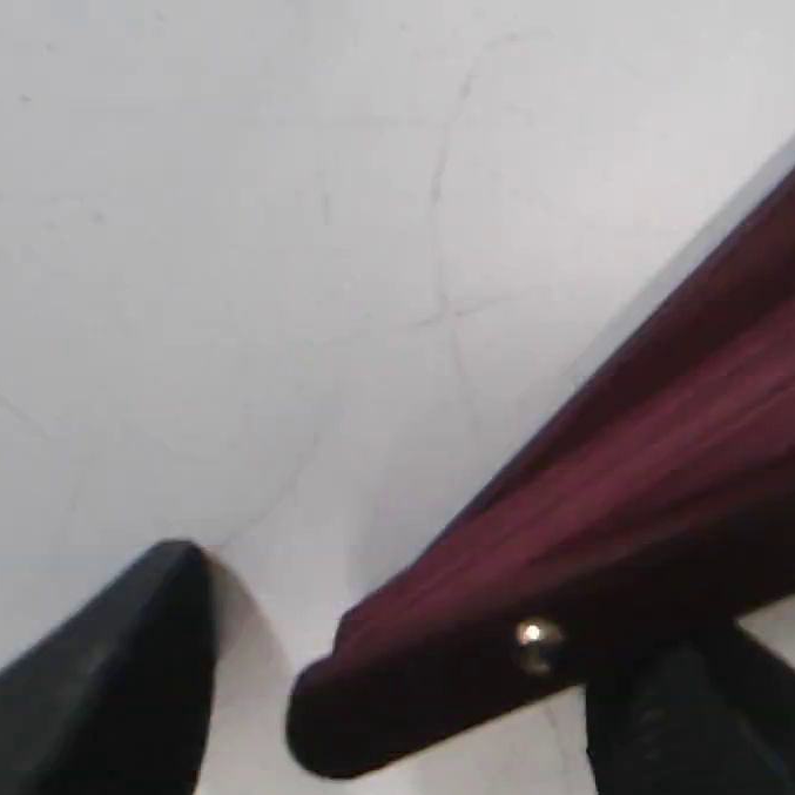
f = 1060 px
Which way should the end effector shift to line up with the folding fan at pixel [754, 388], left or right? Right
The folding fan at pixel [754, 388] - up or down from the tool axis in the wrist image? Up
